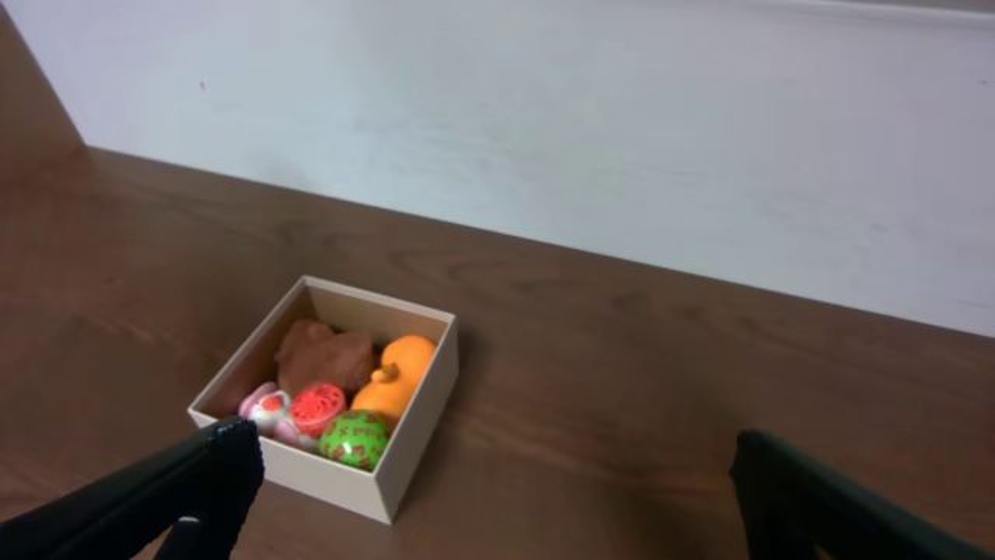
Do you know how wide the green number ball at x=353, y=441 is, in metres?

I'd estimate 0.054 m.

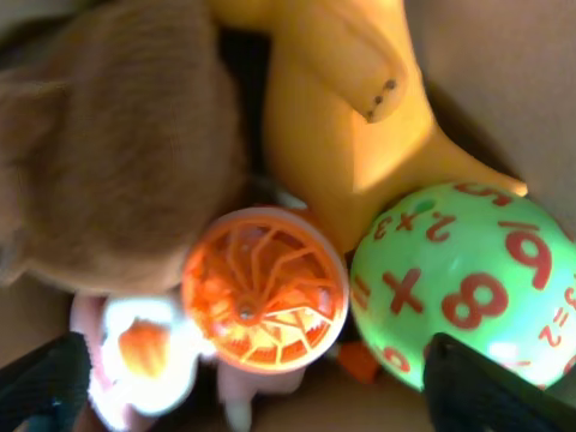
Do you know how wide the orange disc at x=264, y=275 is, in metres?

I'd estimate 0.046 m.

